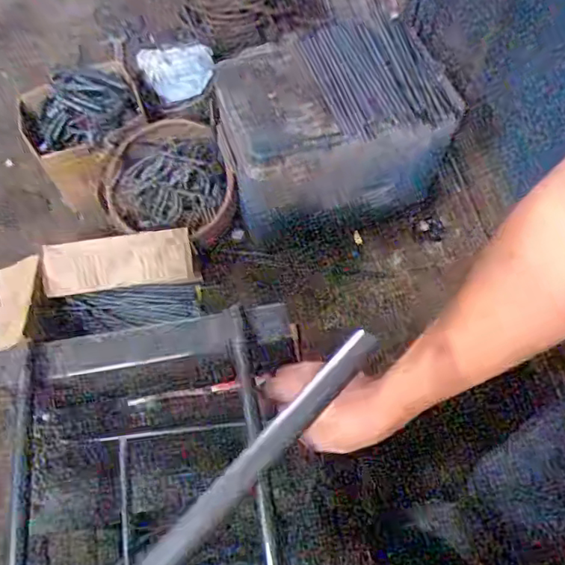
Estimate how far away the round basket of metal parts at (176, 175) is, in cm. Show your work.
Edge pixels: (98, 189), (237, 189)
True size ~ 33.8 cm
Size in pixels = 237 - 98 = 139 px
Focal length ~ 570 px
Depth = focal length * true size / size in pixels = 570 * 33.8 / 139 = 138.6 cm
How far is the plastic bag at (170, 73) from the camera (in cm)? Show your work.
Edge pixels: (136, 64), (214, 64)
True size ~ 21.4 cm
Size in pixels = 214 - 136 = 78 px
Depth = focal length * true size / size in pixels = 570 * 21.4 / 78 = 156.4 cm
